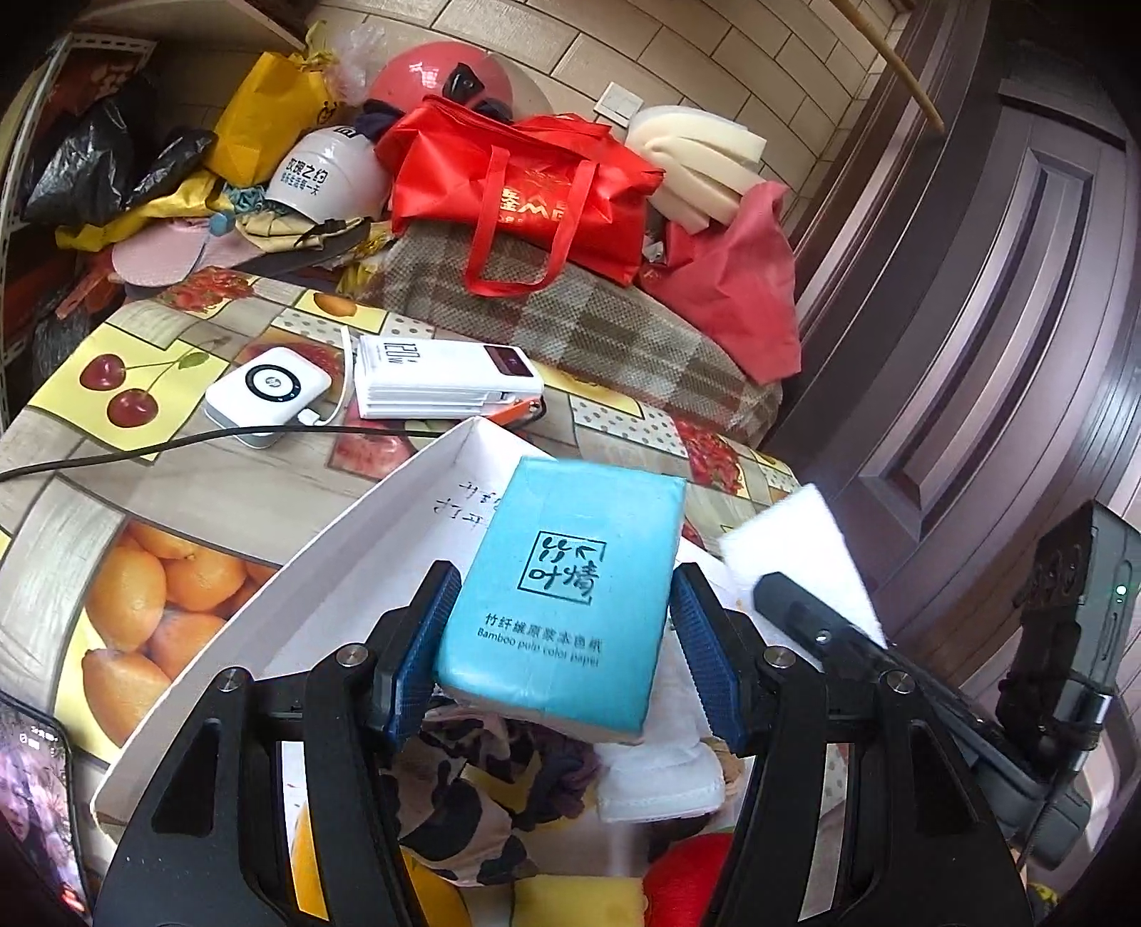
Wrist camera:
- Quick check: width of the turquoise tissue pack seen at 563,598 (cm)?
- approx. 4.7 cm
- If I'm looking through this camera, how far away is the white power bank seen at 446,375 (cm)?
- approx. 31.2 cm
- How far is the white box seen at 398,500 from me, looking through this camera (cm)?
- approx. 22.3 cm
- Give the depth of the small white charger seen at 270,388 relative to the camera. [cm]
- approx. 23.6 cm
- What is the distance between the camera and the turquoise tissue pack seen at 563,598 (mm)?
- approx. 95 mm
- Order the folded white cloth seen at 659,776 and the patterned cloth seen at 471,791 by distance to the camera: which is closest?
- the patterned cloth
